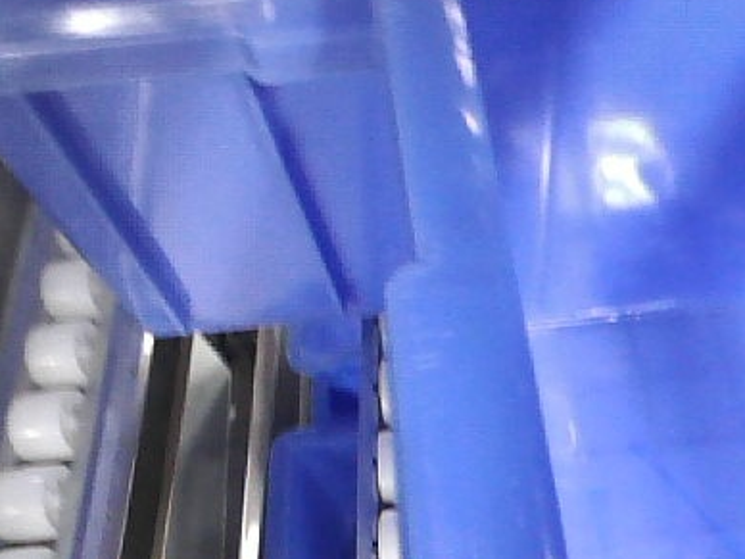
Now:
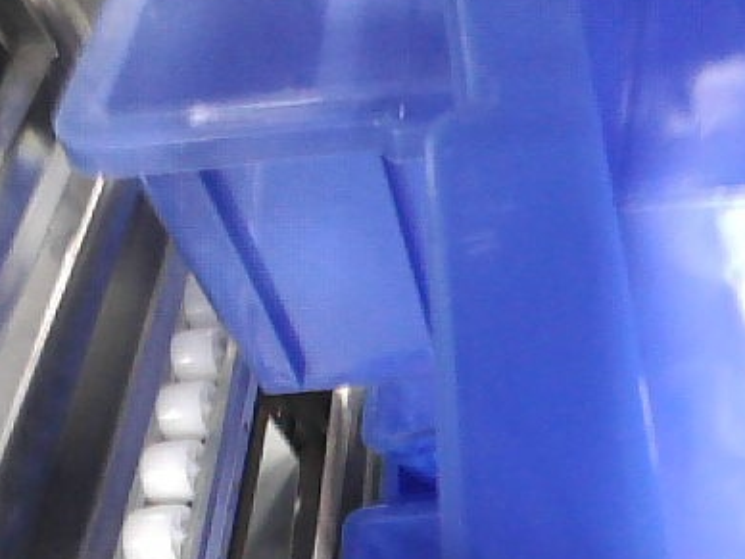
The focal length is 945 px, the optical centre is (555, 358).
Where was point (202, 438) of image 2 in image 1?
[83, 385]
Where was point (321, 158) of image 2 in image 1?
[176, 77]
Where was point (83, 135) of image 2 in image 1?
out of view
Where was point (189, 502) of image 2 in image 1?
[69, 458]
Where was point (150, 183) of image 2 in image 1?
out of view
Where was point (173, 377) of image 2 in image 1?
[50, 313]
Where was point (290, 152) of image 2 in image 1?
[136, 71]
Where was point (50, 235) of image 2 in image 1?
out of view
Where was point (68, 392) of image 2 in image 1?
out of view
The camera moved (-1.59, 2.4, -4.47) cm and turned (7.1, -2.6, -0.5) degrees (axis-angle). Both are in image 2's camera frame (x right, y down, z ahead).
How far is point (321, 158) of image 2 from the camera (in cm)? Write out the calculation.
In image 1: (176, 77)
Lens distortion: small
Without the rotation = (176, 77) rotated by (-7.1, 2.6, 0.5) degrees = (237, 201)
Shift in x = 237 - 321 = -84 px
Pixels from centre = 237 - 555 = -318 px
Depth = (focal length · move right - pixels from centre · move ahead) / shift = (945 · (-1.59) - (-318) · (-4.47)) / (-84) = (-1502.55 - 1421.46) / (-84) = -2924.01 / (-84) = 34.8 cm
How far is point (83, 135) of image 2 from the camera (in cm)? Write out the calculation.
In image 1: out of view, so can't triangulate
Depth ≈ 33.4 cm
